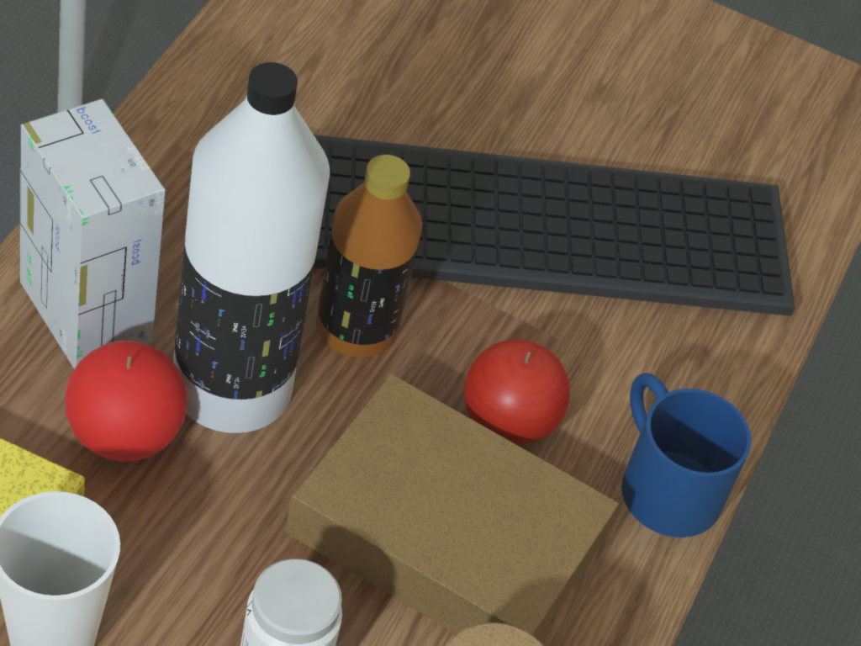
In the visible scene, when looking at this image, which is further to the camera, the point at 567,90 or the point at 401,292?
the point at 567,90

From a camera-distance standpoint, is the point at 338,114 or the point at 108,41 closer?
the point at 338,114

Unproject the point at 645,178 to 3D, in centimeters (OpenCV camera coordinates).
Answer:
(17.3, -11.6, 171.1)

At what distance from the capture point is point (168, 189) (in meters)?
1.648

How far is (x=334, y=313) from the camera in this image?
1546mm

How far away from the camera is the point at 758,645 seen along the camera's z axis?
2.292 metres

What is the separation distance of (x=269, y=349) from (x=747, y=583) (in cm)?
104.1

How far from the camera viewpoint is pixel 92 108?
1.457 m

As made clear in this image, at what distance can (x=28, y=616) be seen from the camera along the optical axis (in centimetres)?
130.2

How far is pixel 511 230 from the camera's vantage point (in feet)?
5.435

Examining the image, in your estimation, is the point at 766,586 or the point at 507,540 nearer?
the point at 507,540

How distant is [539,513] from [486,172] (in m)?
0.344

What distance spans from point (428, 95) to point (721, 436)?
1.360ft

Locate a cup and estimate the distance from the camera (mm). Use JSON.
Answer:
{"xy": [55, 563], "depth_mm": 1372}

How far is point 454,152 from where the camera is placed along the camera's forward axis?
170.0cm

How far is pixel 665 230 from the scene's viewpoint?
167.9 centimetres

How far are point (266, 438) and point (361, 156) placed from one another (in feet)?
0.905

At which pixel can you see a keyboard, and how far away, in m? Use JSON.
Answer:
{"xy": [581, 227], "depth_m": 1.666}

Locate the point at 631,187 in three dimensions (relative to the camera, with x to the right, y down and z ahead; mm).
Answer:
(161, -108, 1702)
